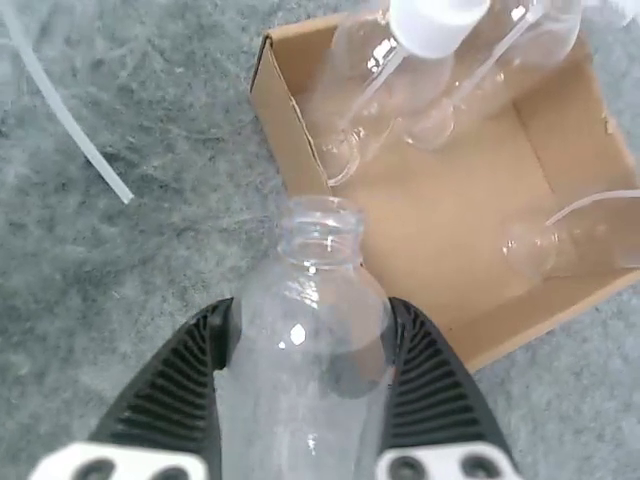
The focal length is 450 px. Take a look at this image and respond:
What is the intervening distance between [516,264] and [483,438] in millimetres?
182

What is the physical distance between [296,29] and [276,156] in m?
0.06

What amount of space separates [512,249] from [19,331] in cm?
23.6

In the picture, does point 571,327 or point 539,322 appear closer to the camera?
point 539,322

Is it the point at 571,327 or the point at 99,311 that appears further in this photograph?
the point at 571,327

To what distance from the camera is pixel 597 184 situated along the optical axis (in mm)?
240

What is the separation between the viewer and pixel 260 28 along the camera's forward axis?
229 millimetres

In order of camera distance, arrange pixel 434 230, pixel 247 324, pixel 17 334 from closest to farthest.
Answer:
pixel 247 324, pixel 17 334, pixel 434 230

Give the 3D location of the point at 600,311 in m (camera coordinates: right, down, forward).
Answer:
(0.159, 0.041, 0.264)

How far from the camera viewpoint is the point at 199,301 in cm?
19.8

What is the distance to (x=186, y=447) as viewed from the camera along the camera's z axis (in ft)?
0.27

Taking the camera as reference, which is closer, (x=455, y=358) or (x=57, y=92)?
(x=455, y=358)

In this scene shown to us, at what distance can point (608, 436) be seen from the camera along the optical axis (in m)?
0.25

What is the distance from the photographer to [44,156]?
192 mm

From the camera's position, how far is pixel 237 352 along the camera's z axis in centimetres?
12.0

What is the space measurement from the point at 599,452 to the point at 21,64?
0.34 metres

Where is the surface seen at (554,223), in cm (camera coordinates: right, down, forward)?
(12.8, -1.0, 25.6)

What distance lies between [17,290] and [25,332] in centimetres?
1.7

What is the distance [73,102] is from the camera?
19.9 cm

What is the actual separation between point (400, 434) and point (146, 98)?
0.19 m

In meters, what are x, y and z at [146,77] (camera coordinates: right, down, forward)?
(-0.084, -0.075, 0.209)

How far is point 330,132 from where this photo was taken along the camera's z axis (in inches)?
8.86

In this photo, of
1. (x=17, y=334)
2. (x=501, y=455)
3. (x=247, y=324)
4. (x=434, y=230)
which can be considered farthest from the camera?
(x=434, y=230)
